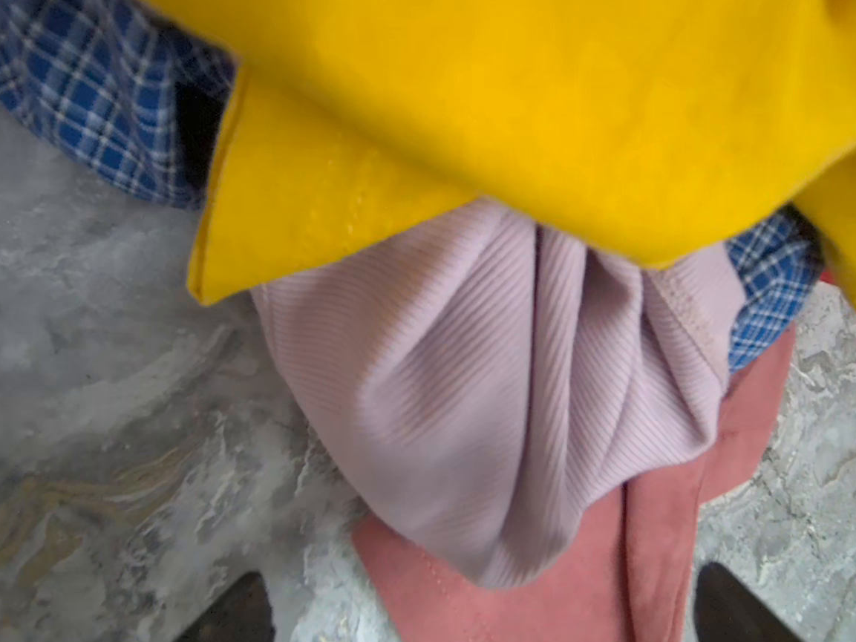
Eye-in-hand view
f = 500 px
Moving forward 3in along where it's aimed, does the hand stay short of the blue checked fabric at pixel (62, 47)?
Answer:
nope
Estimate how much forward motion is left before the fingertips come level with the cloth at pixel (503, 372).
Answer:
0.8in
Estimate the left/right move needed to align the gripper with the big mustard-yellow garment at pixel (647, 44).
Answer:
right by 0.8in
left or right of the gripper, the blue checked fabric at pixel (62, 47)?
Answer:
left
Give me the in-plane correction for aiming the gripper at the cloth at pixel (503, 372).
Answer:
right by 0.2in, then up by 1.3in
Give the vertical distance between the gripper's pointing direction and the big mustard-yellow garment in the hand-mounted camera view.
Answer:
up by 3.4in
